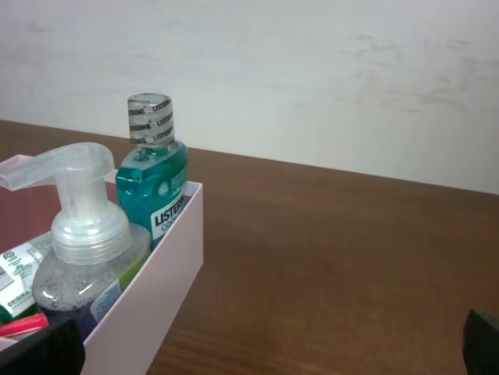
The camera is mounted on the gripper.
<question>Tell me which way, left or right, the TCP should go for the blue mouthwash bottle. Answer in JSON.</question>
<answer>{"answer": "left"}</answer>
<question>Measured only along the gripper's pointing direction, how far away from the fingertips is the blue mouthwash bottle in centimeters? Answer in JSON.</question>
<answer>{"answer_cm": 17.7}</answer>
